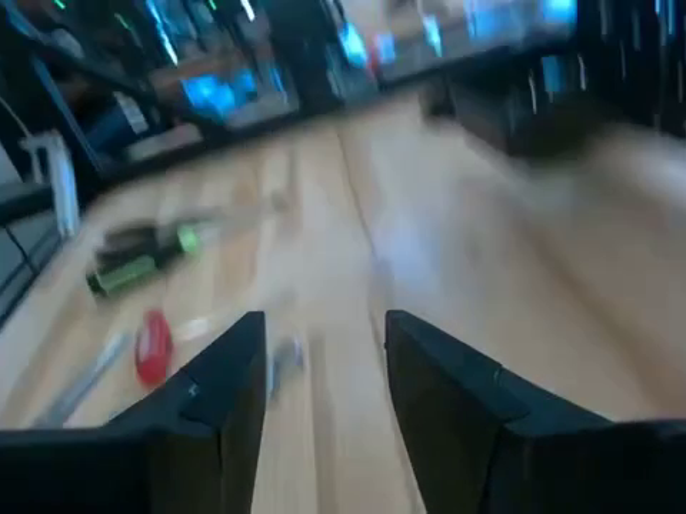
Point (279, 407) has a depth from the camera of 10.8 in.
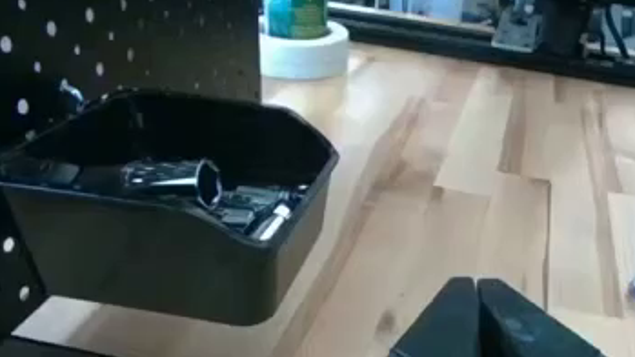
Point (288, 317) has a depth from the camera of 12.5 in.
